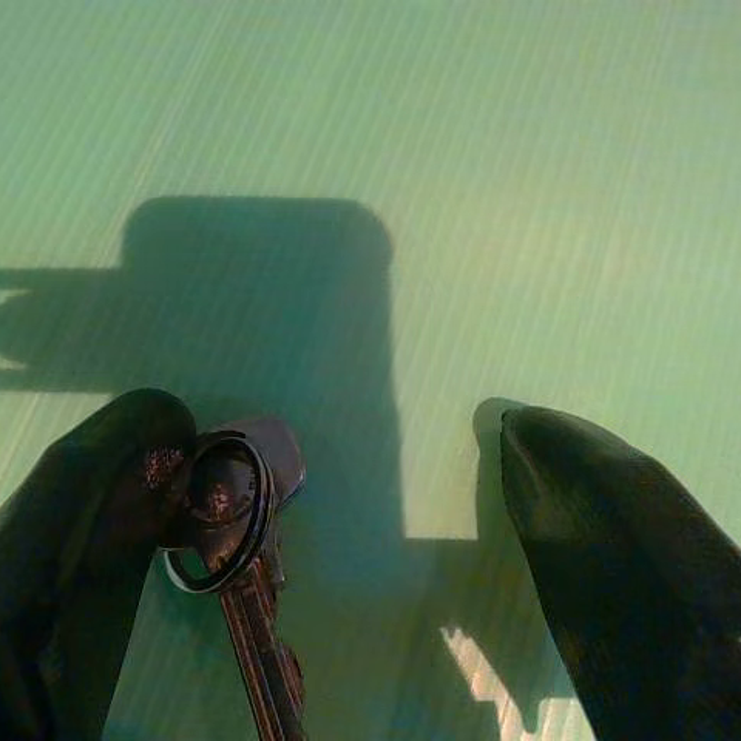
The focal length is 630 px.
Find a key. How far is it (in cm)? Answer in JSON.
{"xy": [246, 471], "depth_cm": 10.5}
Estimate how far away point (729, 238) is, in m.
0.11
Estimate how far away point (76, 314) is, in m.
0.11
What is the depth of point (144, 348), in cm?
11.0
